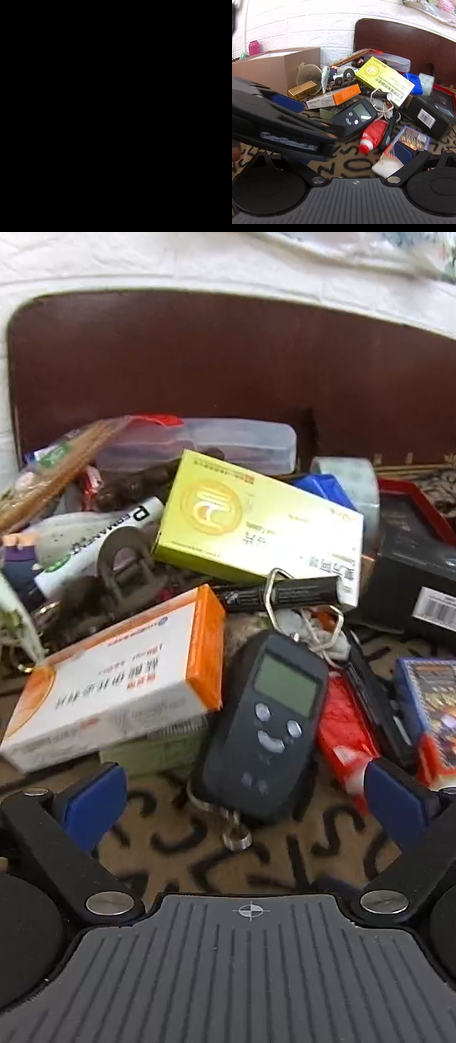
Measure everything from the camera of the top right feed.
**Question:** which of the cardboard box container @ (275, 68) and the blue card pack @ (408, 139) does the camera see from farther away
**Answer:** the cardboard box container

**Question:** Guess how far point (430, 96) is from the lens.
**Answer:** 25.8 cm

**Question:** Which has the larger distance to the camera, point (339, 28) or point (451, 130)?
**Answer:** point (339, 28)

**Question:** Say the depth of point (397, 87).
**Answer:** 24.9 cm

